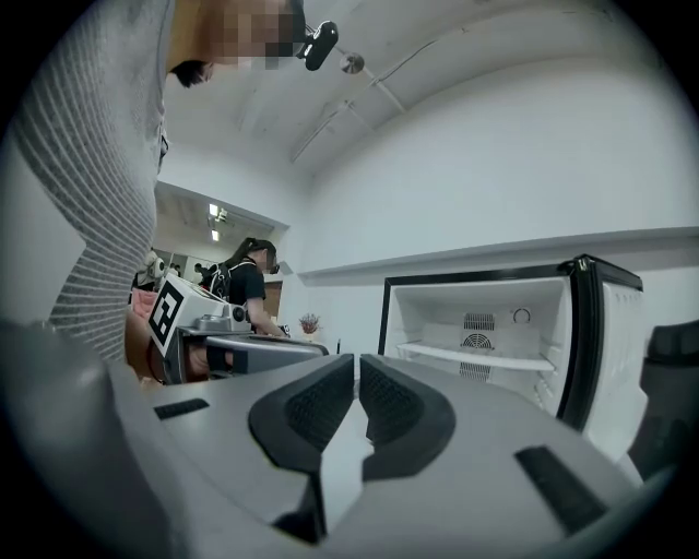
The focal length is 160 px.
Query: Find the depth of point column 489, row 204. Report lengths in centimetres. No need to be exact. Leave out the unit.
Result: 67
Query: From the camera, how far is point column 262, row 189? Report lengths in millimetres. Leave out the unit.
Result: 1858
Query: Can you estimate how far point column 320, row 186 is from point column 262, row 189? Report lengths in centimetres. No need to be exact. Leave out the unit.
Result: 77
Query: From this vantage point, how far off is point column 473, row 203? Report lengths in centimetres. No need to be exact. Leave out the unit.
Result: 74
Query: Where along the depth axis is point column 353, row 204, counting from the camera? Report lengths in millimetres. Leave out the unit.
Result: 1489
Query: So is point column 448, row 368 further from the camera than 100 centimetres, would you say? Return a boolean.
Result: false
